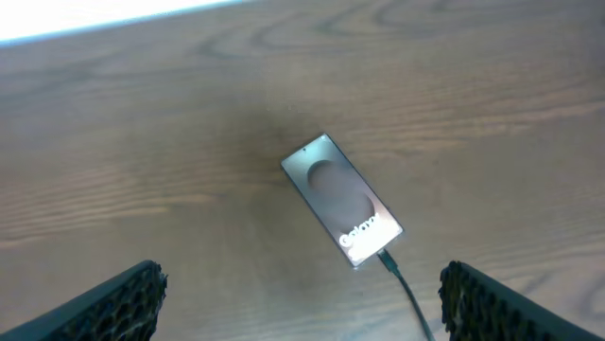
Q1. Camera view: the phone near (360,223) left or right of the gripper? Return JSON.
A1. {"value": "right"}

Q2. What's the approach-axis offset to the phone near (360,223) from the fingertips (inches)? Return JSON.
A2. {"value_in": 9.2}

